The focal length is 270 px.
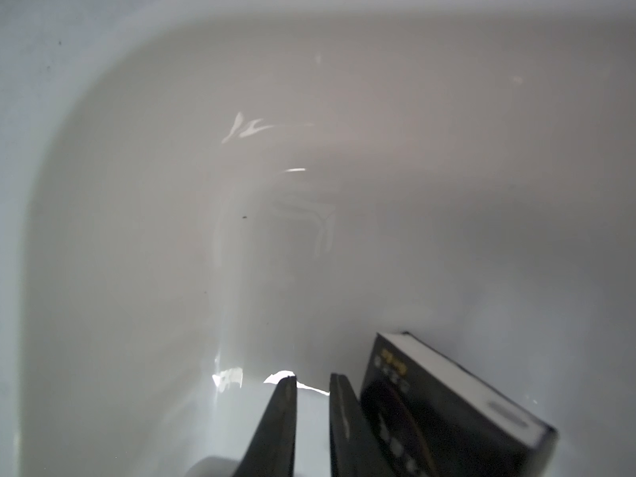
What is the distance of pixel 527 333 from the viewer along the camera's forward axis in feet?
0.323

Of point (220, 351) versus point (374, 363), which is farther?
point (220, 351)

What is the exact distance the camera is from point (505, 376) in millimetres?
102

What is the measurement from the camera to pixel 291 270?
0.361ft

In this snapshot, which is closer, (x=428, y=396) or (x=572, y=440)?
(x=428, y=396)

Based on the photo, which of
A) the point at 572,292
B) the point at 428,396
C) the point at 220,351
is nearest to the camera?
the point at 428,396

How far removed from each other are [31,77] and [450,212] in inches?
7.86

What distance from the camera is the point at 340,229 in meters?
0.105

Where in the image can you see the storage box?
(128, 207)

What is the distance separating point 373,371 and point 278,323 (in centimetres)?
4.3

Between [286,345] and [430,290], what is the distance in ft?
0.203

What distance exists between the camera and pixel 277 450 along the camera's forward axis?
0.062 meters

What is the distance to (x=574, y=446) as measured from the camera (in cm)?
10.1

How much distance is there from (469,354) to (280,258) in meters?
0.081

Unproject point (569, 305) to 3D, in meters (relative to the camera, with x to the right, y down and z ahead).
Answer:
(0.088, 0.022, 0.095)

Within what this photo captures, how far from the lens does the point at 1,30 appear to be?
0.421 feet

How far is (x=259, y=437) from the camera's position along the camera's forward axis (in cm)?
6.5

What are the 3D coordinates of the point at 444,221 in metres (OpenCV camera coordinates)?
(0.046, -0.006, 0.098)
